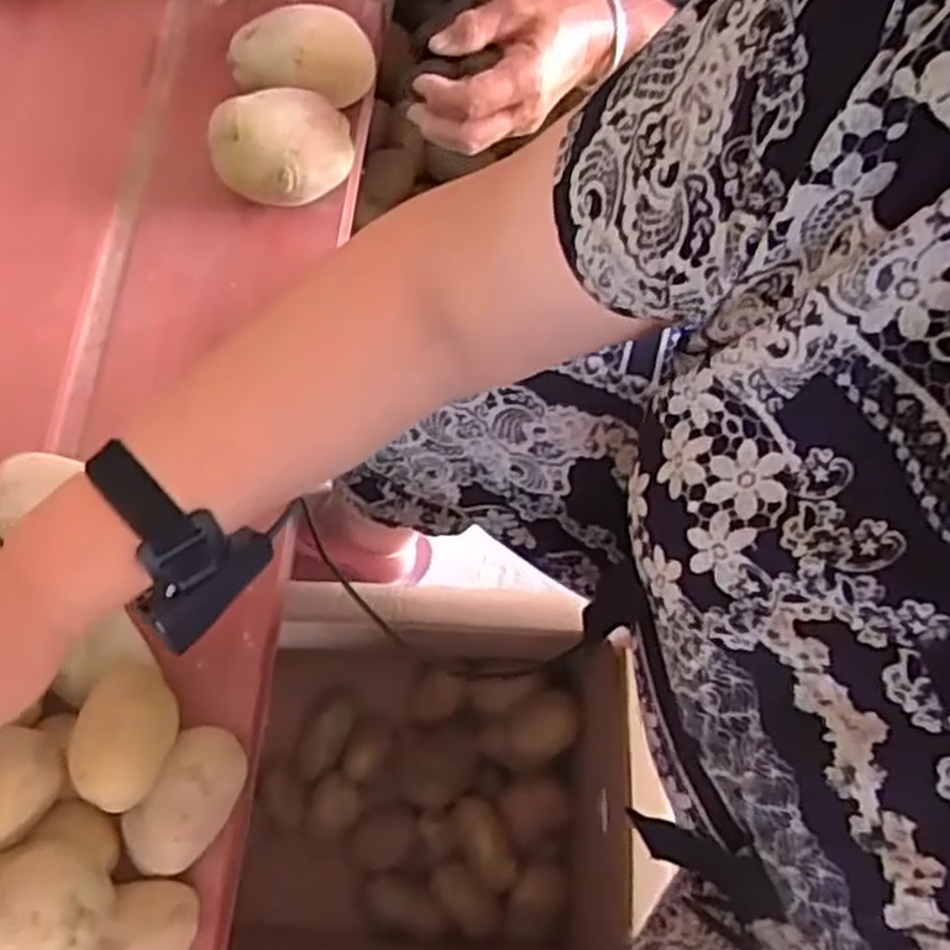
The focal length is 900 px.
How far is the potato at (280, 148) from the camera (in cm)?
60.2
